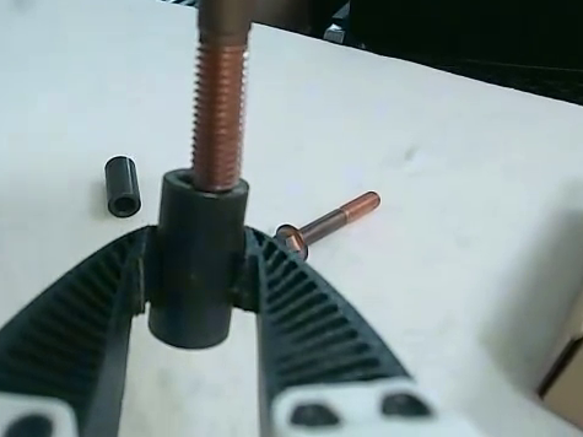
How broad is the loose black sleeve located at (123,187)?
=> 1.8 centimeters
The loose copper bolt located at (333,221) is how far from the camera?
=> 29.2 centimeters
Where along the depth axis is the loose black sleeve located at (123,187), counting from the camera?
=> 30.8 centimeters
